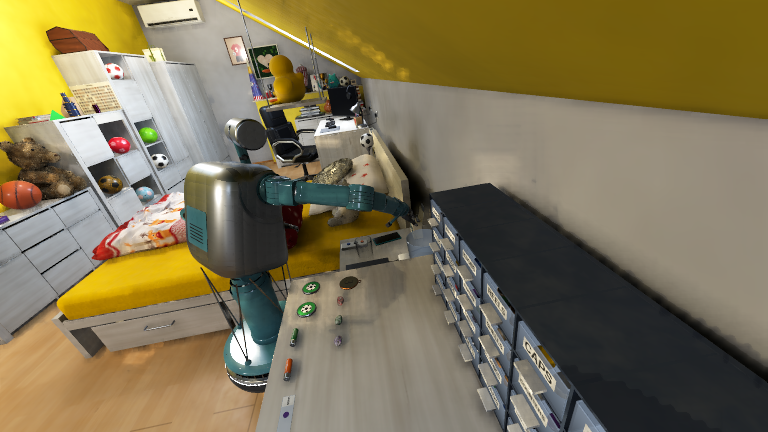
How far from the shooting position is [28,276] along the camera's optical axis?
7.208 ft

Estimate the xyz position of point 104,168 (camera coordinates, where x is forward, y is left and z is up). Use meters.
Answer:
(3.190, 3.087, 0.525)

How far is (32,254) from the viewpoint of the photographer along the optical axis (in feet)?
7.38

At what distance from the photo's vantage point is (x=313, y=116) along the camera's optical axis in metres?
4.94

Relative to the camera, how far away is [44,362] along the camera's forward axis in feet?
5.92

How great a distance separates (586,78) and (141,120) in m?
4.79

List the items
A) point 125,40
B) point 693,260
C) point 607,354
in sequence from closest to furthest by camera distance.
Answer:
point 607,354 → point 693,260 → point 125,40

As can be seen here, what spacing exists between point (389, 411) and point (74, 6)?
5.55 meters

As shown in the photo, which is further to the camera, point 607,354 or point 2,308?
point 2,308

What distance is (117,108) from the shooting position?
333.5 centimetres

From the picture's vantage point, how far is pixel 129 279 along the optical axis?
170.7cm

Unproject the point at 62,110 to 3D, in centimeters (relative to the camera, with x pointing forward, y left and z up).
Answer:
(288.6, 321.3, 105.4)

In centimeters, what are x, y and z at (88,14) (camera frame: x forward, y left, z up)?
(365.0, 373.5, 254.7)

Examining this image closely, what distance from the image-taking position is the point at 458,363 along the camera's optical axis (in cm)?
62.3

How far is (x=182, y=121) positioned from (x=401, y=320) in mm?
5027

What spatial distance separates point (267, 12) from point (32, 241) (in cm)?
254.7

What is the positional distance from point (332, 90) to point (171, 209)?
2.65 meters

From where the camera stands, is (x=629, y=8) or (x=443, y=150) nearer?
(x=629, y=8)

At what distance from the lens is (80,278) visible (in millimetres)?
2600

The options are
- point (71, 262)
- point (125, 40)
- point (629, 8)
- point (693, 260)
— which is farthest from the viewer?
point (125, 40)

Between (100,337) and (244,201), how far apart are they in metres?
1.60

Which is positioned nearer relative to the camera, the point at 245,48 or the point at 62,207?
the point at 62,207

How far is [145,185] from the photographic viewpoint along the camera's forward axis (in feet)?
12.29
